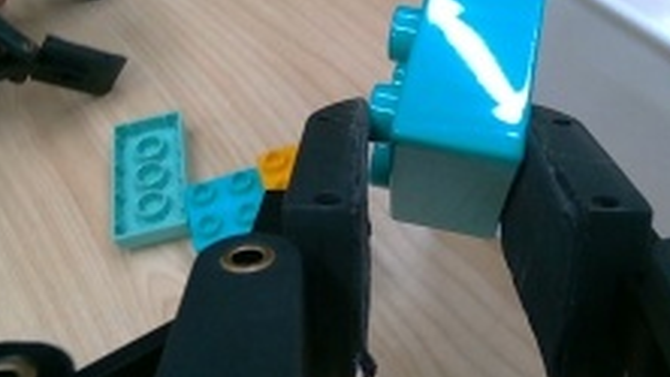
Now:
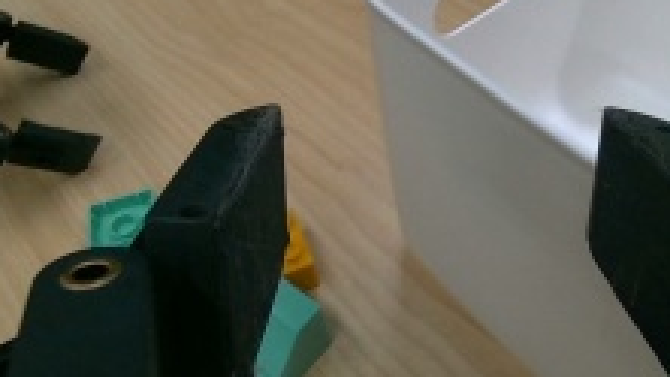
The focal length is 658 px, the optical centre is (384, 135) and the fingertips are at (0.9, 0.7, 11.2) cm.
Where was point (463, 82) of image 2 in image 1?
out of view
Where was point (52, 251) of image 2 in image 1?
[77, 172]
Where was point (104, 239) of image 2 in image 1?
[128, 160]
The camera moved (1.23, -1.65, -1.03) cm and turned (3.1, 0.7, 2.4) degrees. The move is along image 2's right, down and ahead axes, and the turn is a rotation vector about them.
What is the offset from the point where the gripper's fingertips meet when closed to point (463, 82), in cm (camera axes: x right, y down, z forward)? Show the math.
In image 1: out of view, so can't triangulate
Estimated depth: about 16.0 cm
Right of the camera = (x - centre x) * depth / focal length = (463 - 384) * 16.0 / 658 = 1.9 cm
Down from the camera = (y - centre y) * depth / focal length = (82 - 135) * 16.0 / 658 = -1.3 cm
Offset = (right, down, depth) - fingertips = (1.9, -1.3, 16.0) - (0.9, 0.7, 11.2) = (1.0, -2.0, 4.8) cm
Is that point where the fingertips would close? no
